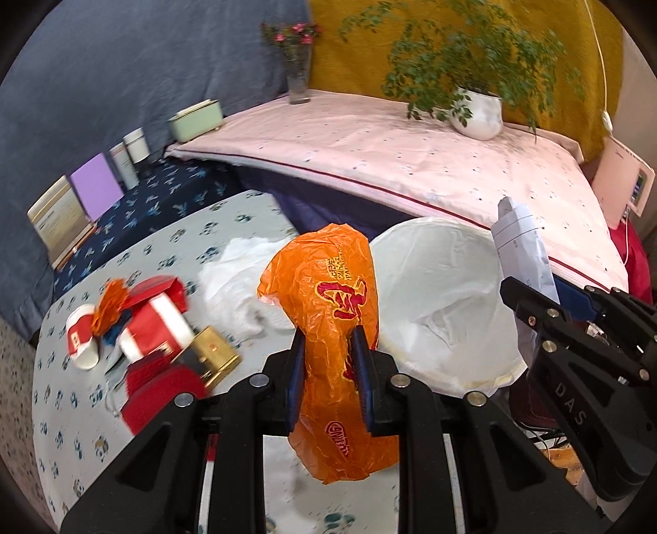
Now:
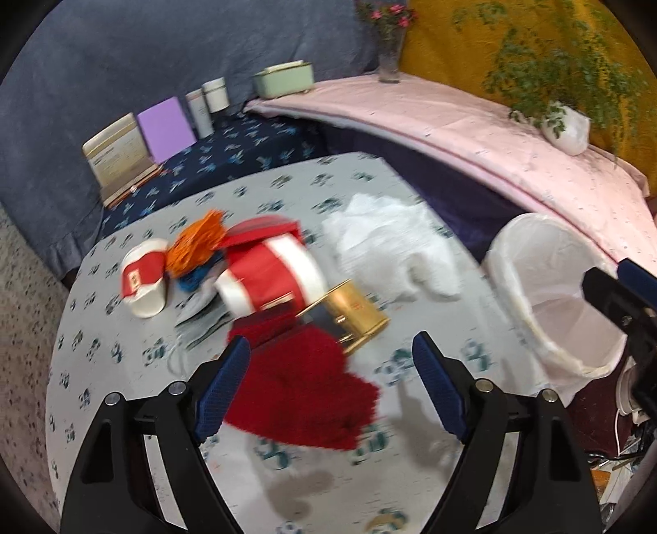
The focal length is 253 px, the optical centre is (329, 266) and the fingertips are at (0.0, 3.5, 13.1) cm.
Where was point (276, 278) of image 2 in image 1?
[157, 331]
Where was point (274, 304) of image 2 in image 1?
[154, 352]
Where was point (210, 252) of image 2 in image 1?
[117, 314]
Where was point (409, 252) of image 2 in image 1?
[244, 297]
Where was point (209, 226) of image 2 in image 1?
[111, 293]
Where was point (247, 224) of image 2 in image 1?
[140, 286]
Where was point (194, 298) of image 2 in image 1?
[114, 350]
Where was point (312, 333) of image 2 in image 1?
[178, 372]
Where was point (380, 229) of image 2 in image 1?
[240, 273]
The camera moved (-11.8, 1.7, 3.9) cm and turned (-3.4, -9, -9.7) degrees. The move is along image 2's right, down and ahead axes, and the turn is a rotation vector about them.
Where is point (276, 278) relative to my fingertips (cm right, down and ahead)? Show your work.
Match in image 1: (157, 331)
Lens distortion: too large to triangulate
Depth by eye ≈ 22.0 cm
Right of the camera = (x - centre x) * depth / focal length = (276 - 329) * 22.0 / 253 = -4.6 cm
Down from the camera = (y - centre y) * depth / focal length = (278 - 266) * 22.0 / 253 = 1.0 cm
From the fingertips = (right, down, depth) - fingertips = (-4.6, 1.0, 22.0) - (0.0, 3.5, 13.1) = (-4.6, -2.5, 8.9) cm
Would closing now pinch that exact spot? no
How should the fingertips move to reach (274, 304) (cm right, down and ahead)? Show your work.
Match in image 1: (154, 352)
Lens distortion: too large to triangulate
Depth by eye ≈ 21.2 cm
Right of the camera = (x - centre x) * depth / focal length = (274 - 329) * 21.2 / 253 = -4.6 cm
Down from the camera = (y - centre y) * depth / focal length = (304 - 266) * 21.2 / 253 = 3.2 cm
From the fingertips = (right, down, depth) - fingertips = (-4.6, 3.2, 21.2) - (0.0, 3.5, 13.1) = (-4.6, -0.3, 8.1) cm
Would closing now pinch that exact spot? no
